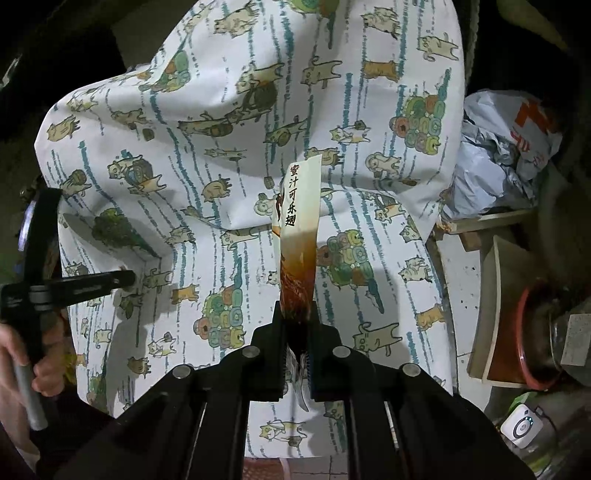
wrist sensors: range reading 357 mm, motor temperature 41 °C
So how far away from us is the surface at [239, 328] in this picture? Measure in m. Answer in JSON.
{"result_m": 0.24}

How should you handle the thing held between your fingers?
Grip it gently so the thin packaging doesn't get crushed or torn.

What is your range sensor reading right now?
357 mm

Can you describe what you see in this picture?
A black gripper holds a narrow printed packet above a white cloth patterned with cartoon animals, with a hand holding a black device at the left and some clutter at the right.

The surface at [263, 220] and the tall printed food wrapper at [300, 228]: which of them is farther from the lens? Answer in JSON.
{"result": "surface at [263, 220]"}

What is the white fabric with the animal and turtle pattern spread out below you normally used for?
Covering a surface or bedding

Which is further off, the surface at [489, 248] or the surface at [151, 258]? Answer in JSON.
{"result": "surface at [489, 248]"}

